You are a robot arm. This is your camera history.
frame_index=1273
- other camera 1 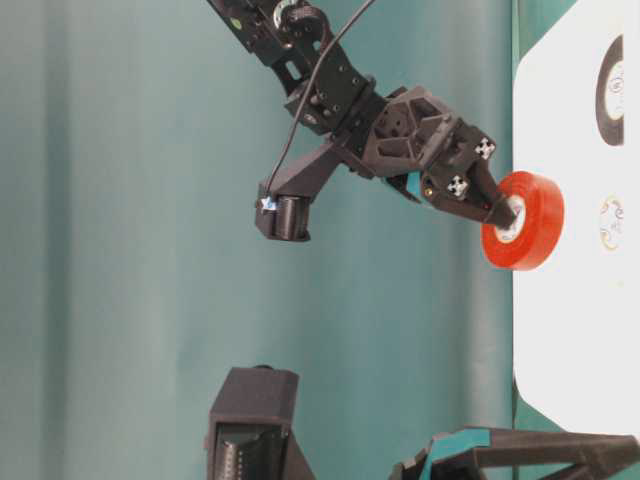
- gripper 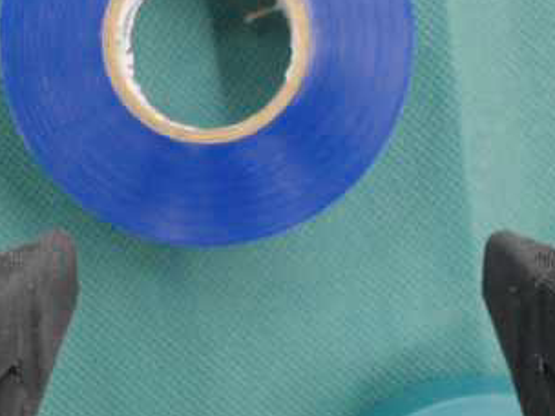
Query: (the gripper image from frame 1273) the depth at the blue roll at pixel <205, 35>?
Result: 22.5 cm.
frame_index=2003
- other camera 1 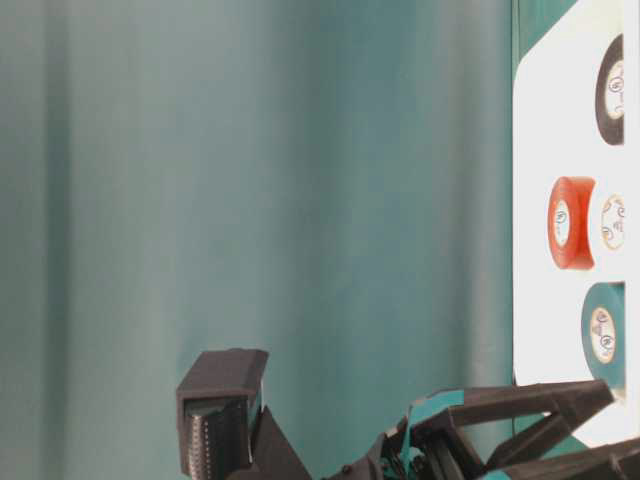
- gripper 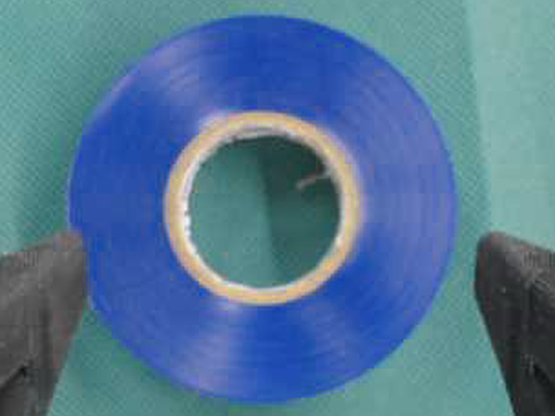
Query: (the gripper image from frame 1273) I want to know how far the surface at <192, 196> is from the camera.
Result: 20.9 cm.
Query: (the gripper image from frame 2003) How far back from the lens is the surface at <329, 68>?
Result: 22.4 cm.
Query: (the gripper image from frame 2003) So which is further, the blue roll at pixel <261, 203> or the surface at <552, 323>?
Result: The blue roll at pixel <261, 203>.
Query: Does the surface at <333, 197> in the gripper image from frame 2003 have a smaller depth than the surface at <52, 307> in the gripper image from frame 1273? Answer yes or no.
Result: No.
